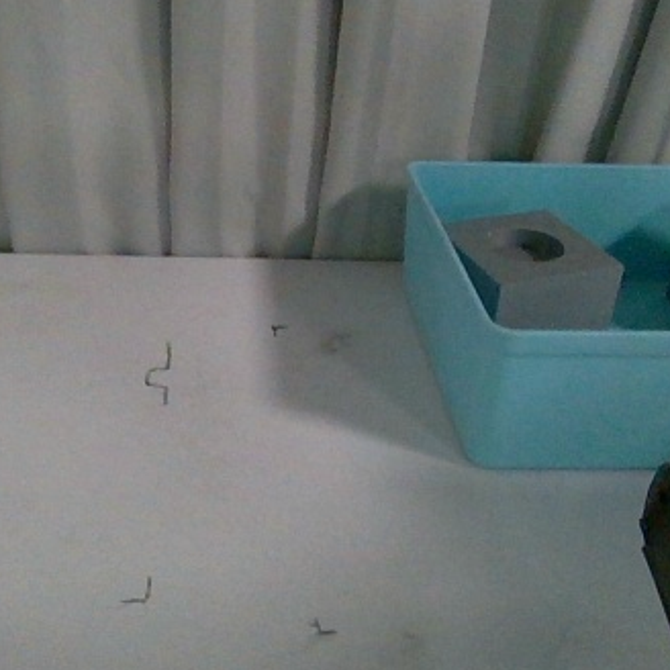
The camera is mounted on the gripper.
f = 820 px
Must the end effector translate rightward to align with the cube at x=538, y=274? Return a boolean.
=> true
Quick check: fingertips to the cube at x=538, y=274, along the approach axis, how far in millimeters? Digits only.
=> 361
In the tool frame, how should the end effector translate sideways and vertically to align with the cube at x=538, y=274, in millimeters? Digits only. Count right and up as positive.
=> (185, -164)
